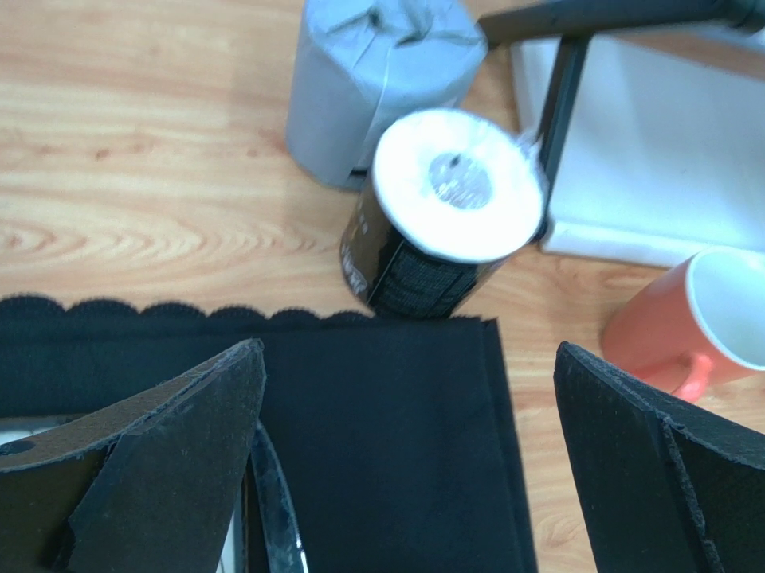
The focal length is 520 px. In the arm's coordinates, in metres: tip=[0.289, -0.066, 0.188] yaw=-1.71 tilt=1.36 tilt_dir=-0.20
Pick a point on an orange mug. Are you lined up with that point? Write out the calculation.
Orange mug: at (703, 331)
Spot straight below the gripper: (321, 453)
Offset right in the image ≈ 0.205 m
Offset up in the image ≈ 0.068 m
Image right, in the arm's axes = (cos(yaw), sin(yaw)) = (cos(-1.71), sin(-1.71)) = (-0.139, -0.990)
Image up, in the arm's axes = (-sin(yaw), cos(yaw)) = (0.990, -0.139)
Move = offset right * image right + offset up * image up = 0.205 * (-0.139, -0.990) + 0.068 * (0.990, -0.139) = (0.039, -0.212) m
Target = tip + move = (0.289, -0.066) + (0.039, -0.212) = (0.328, -0.278) m
Distance to move = sqrt(0.039^2 + (-0.212)^2) = 0.216 m
Lined up (within 0.02 m)? 0.216 >= 0.02, so no
